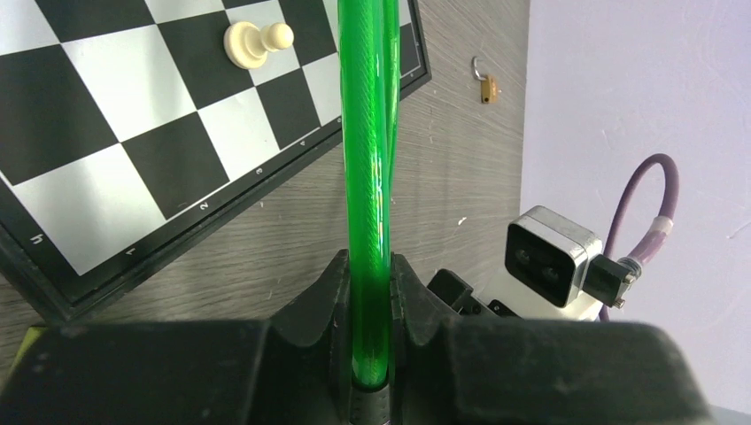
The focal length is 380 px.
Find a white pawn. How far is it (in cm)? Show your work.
Position in the image: (251, 42)
Edges: (259, 29), (259, 66)
Span in the image = 66 - 29 = 37 px
True span ≈ 1.7 cm
Distance from the camera = focal length · true span / span in the image = 380 · 1.7 / 37 = 17.5 cm
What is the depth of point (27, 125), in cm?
12.1
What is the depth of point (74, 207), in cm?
13.3
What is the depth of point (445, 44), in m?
0.414
